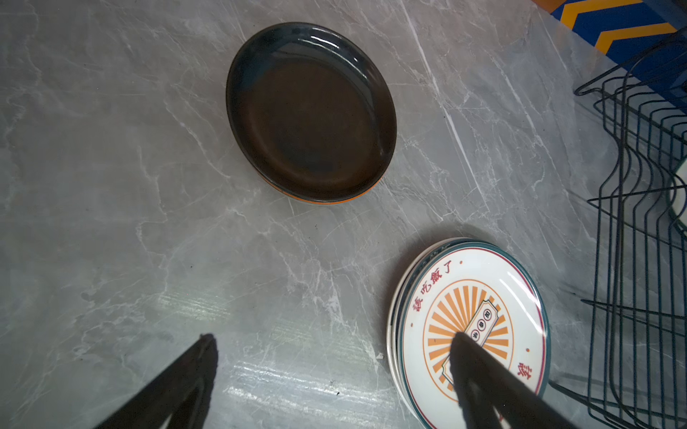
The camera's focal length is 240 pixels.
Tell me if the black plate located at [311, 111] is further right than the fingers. no
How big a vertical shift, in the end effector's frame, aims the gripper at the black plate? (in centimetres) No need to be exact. 7 centimeters up
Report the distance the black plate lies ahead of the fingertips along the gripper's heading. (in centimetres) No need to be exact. ~17 centimeters
